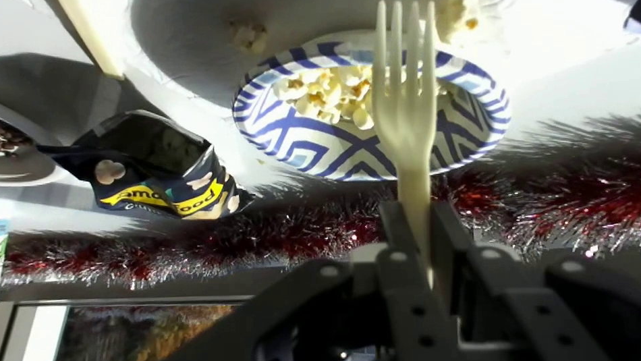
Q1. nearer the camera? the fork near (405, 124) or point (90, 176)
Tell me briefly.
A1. The fork near (405, 124).

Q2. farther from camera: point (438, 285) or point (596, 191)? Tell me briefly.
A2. The more distant is point (596, 191).

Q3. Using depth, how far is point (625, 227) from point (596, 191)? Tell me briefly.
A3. Somewhere around 34 mm.

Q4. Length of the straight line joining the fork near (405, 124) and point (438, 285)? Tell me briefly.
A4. It comes to 56 mm.

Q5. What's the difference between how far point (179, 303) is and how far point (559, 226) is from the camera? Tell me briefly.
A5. By about 606 mm.

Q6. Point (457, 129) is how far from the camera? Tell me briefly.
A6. Its depth is about 283 mm.

